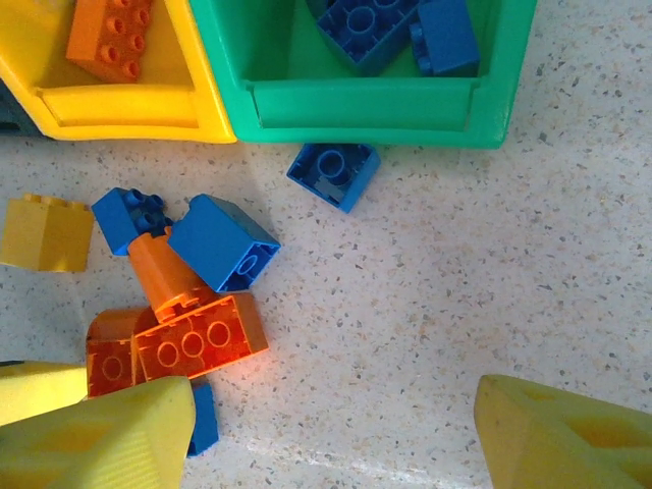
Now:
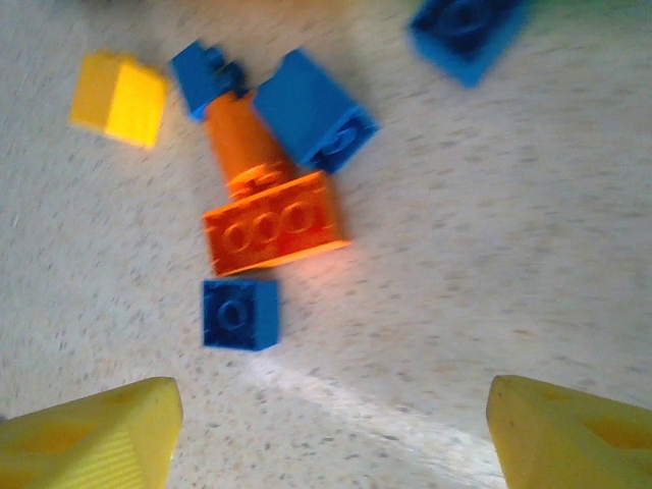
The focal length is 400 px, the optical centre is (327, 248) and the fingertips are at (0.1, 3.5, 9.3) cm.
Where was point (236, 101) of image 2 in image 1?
[155, 238]
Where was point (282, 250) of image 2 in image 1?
[210, 362]
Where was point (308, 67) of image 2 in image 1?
[212, 209]
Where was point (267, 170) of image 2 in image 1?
[189, 297]
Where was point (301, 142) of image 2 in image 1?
[212, 274]
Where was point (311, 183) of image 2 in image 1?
[228, 303]
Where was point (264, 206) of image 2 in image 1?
[189, 325]
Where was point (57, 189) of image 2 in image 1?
out of view
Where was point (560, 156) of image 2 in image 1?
[423, 260]
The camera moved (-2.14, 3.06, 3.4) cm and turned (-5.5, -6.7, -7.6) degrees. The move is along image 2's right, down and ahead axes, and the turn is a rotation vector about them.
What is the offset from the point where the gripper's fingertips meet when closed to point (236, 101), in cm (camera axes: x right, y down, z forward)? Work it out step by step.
Match in image 1: (155, 238)
Lens distortion: small
With the camera's turn undone = (155, 238) rotated by (5.5, 6.7, 7.6) degrees = (212, 182)
Shift in y = 182 − 101 = 81 px
Pixels from centre = 182 − 248 = -66 px
Depth = (focal length × move down − pixels from centre × move ahead) ÷ shift = (400 × 3.06 − (-66) × 3.4) ÷ 81 = (1224 − (-224.4)) ÷ 81 = 1448.4 ÷ 81 = 17.9 cm
Right of the camera = (x − centre x) × depth ÷ focal length = (236 − 327) × 17.9 ÷ 400 = -4.1 cm
Down from the camera = (y − centre y) × depth ÷ focal length = (101 − 248) × 17.9 ÷ 400 = -6.6 cm
From the fingertips = (right, down, depth) − fingertips = (-4.1, -6.6, 17.9) − (0.1, 3.5, 9.3) = (-4.2, -10.1, 8.6) cm
Would closing now pinch that exact spot? no
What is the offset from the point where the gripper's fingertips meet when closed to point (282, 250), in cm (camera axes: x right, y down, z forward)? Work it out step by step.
Match in image 1: (210, 362)
Lens distortion: small
With the camera's turn undone = (210, 362) rotated by (5.5, 6.7, 7.6) degrees = (250, 306)
Shift in y = 306 − 250 = 56 px
Pixels from centre = 306 − 248 = 58 px
Depth = (focal length × move down − pixels from centre × move ahead) ÷ shift = (400 × 3.06 − 58 × 3.4) ÷ 56 = (1224 − 197.2) ÷ 56 = 1026.8 ÷ 56 = 18.3 cm
Right of the camera = (x − centre x) × depth ÷ focal length = (282 − 327) × 18.3 ÷ 400 = -2.1 cm
Down from the camera = (y − centre y) × depth ÷ focal length = (250 − 248) × 18.3 ÷ 400 = 0.1 cm
From the fingertips = (right, down, depth) − fingertips = (-2.1, 0.1, 18.3) − (0.1, 3.5, 9.3) = (-2.2, -3.4, 9.0) cm
Would closing now pinch that exact spot? no
